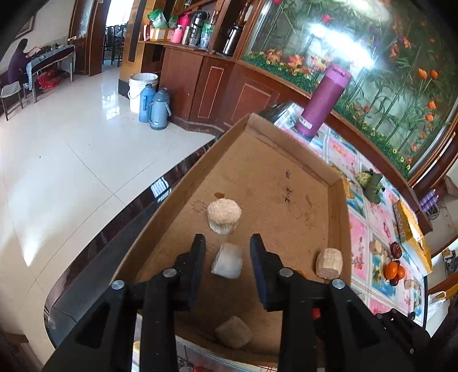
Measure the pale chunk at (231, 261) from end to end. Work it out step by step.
Physical size ≈ 2.2 cm
Edge pixels: (215, 256), (242, 265)
Size in pixels = √((242 − 215)² + (265 − 256)²) = 28 px
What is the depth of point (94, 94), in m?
1.543
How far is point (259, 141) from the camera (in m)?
0.290
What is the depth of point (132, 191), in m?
1.000
